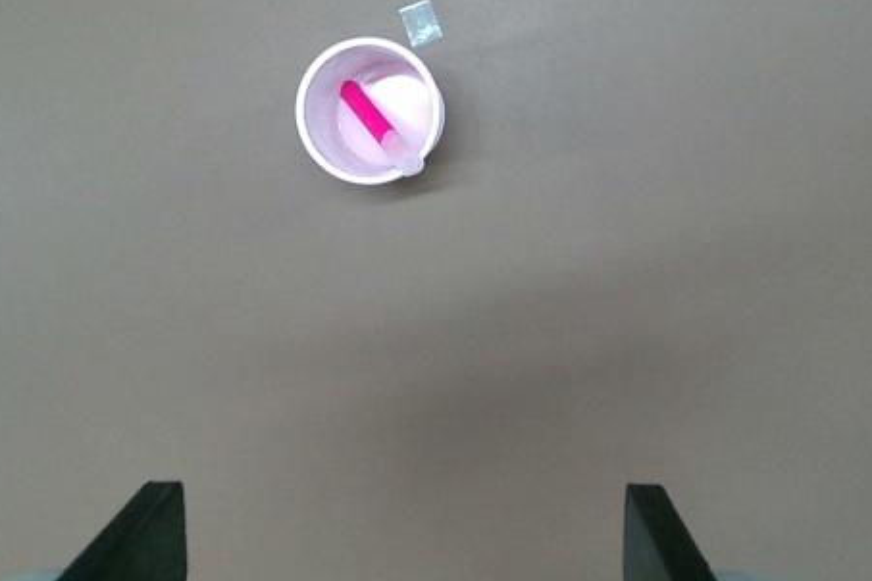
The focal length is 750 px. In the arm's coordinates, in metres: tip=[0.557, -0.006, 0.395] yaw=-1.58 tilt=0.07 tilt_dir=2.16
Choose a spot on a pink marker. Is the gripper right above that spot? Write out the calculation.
Pink marker: at (403, 154)
Going straight down, the gripper lands at: (474, 232)
Offset right in the image ≈ -0.040 m
Offset up in the image ≈ 0.064 m
Image right, in the arm's axes = (cos(yaw), sin(yaw)) = (cos(-1.58), sin(-1.58)) = (-0.009, -1.000)
Image up, in the arm's axes = (-sin(yaw), cos(yaw)) = (1.000, -0.009)
Move = offset right × image right + offset up × image up = -0.040 × (-0.009, -1.000) + 0.064 × (1.000, -0.009) = (0.064, 0.039) m
New position = tip + move = (0.557, -0.006) + (0.064, 0.039) = (0.621, 0.033) m
Distance to move = √(0.064² + 0.039²) = 0.075 m
Lined up (within 0.02 m)? 0.075 ≥ 0.02, so no
